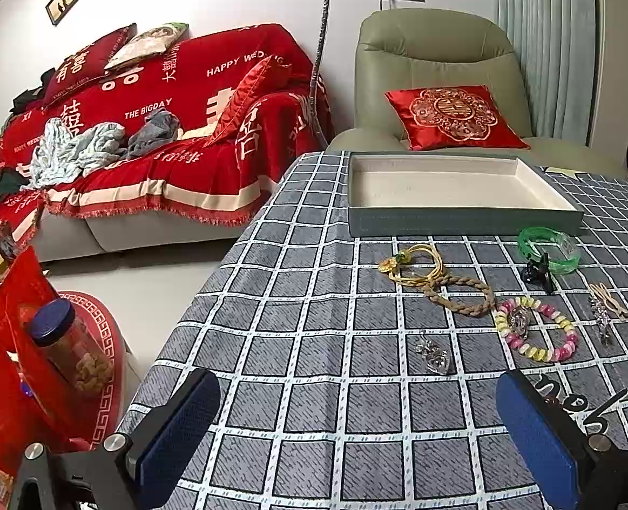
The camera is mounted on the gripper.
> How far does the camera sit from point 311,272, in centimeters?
Point 311,272 appears at a camera distance of 31.6 cm.
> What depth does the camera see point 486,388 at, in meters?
From where the picture was taken, point 486,388 is about 0.182 m away.
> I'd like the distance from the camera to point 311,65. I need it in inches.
Along the camera's viewing axis, point 311,65 is 59.4 in out.
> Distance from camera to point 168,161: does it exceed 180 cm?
No.
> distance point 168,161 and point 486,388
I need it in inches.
Point 168,161 and point 486,388 sit about 47.4 in from each other.
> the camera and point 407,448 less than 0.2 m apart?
Yes.
